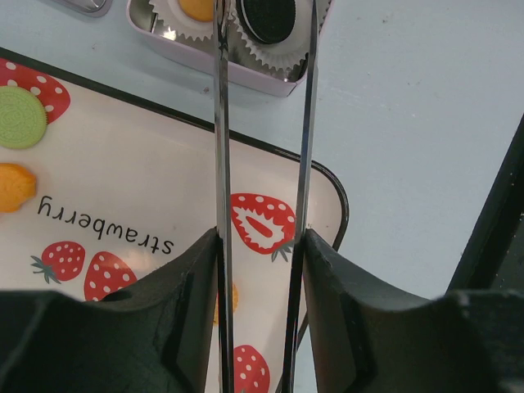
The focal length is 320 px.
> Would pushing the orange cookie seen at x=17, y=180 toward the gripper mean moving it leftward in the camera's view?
no
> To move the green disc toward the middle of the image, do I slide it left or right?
right
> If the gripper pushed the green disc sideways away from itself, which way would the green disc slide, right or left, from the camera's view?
left
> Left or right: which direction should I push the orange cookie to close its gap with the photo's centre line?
right
